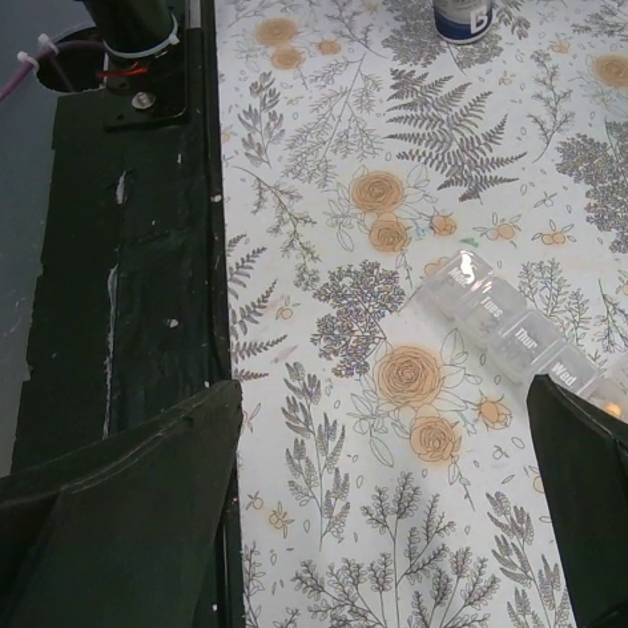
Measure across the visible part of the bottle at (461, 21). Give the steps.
Real size ≈ 5.0 cm
Opposite edges: (435, 21), (491, 21)
Size in pixels = 491 − 435 = 56 px
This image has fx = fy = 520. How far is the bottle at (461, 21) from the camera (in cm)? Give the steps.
Depth = focal length × real size ÷ size in pixels = 520 × 5.0 ÷ 56 = 46.4 cm
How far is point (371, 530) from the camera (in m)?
0.28
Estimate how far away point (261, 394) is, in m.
0.32
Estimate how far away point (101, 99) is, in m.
0.44
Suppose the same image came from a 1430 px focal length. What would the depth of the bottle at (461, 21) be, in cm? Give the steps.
Depth = focal length × real size ÷ size in pixels = 1430 × 5.0 ÷ 56 = 127.7 cm
